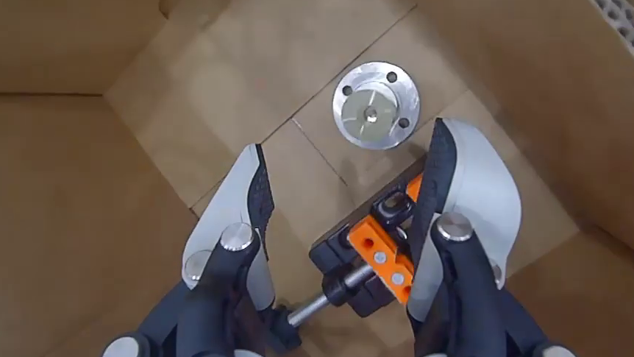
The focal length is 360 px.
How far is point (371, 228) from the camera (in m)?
0.203
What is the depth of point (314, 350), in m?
0.275
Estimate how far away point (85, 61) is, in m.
0.236
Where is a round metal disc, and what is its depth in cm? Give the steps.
Location: (376, 104)
Endpoints: (332, 105), (419, 105)
Span in the image = 419 - 332 = 87 px
Physical span: about 5.5 cm
Distance from the camera = focal length * physical span / span in the image = 360 * 5.5 / 87 = 22.8 cm
